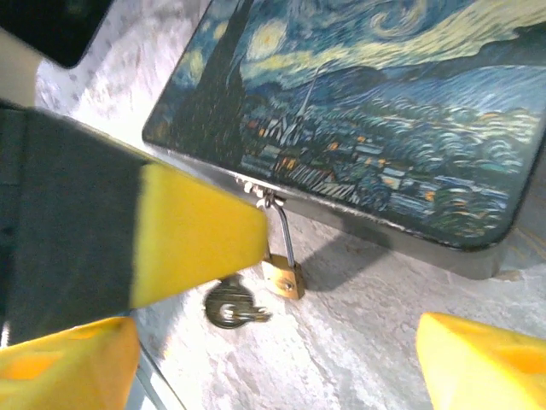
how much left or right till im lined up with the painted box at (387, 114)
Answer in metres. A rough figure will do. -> right 0.05 m
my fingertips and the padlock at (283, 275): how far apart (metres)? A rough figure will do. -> approx. 0.13 m
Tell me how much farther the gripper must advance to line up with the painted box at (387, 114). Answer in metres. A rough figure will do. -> approx. 0.08 m
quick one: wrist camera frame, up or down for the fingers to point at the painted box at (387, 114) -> up
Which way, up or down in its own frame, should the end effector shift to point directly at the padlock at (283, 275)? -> down
